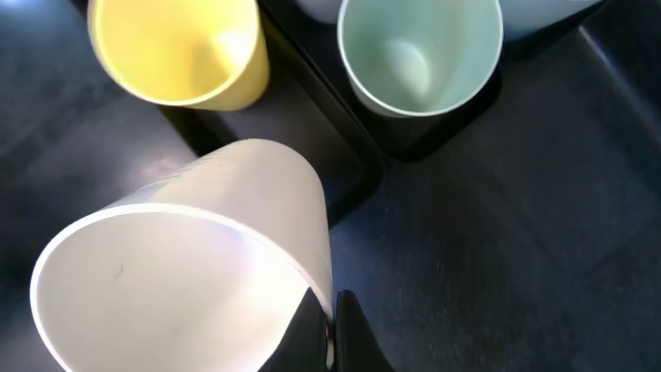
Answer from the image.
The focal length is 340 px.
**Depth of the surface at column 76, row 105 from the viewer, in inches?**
9.6 inches.

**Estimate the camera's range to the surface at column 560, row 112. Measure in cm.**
23.3 centimetres.

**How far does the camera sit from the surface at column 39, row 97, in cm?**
24.5 centimetres.

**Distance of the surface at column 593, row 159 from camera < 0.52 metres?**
Yep.

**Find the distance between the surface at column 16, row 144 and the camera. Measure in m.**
0.246 metres.

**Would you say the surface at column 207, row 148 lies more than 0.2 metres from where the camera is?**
Yep.

